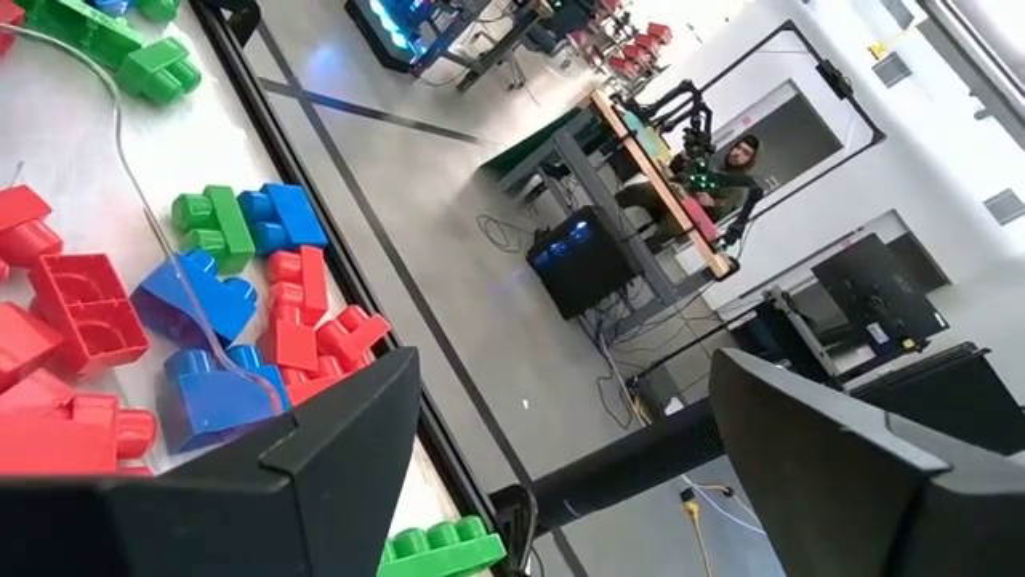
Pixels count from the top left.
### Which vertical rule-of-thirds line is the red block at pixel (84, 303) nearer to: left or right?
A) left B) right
A

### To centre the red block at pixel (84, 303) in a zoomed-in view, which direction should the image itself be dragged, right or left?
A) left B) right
B

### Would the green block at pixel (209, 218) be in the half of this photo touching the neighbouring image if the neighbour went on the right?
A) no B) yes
A

